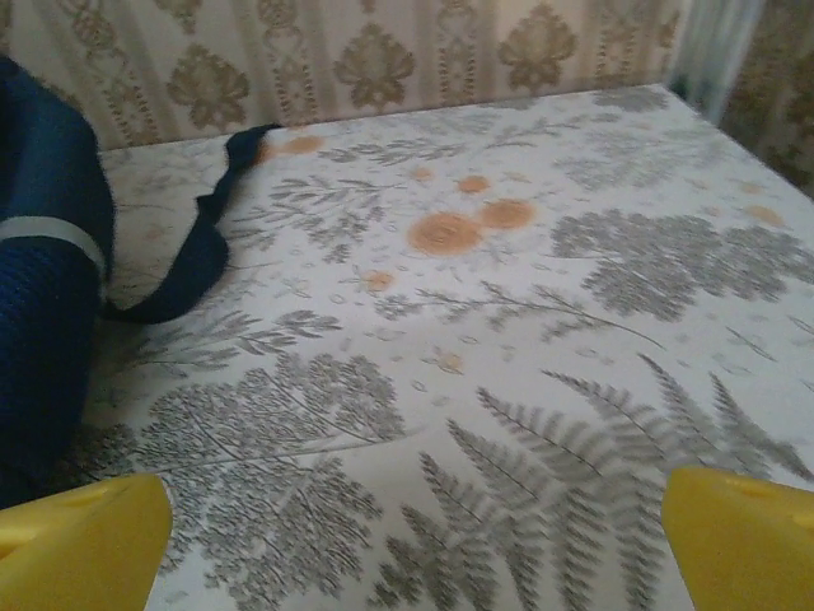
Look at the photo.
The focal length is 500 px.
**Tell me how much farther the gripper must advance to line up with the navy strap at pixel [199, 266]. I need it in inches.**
6.9 inches.

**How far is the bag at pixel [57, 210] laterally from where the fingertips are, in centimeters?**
Left by 13.6 centimeters.

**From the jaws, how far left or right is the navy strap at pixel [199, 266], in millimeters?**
Left by 111 millimeters.

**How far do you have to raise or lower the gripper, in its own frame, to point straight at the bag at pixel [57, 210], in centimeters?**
Up by 2.5 centimeters.

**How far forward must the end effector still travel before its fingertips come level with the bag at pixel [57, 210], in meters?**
0.118 meters.

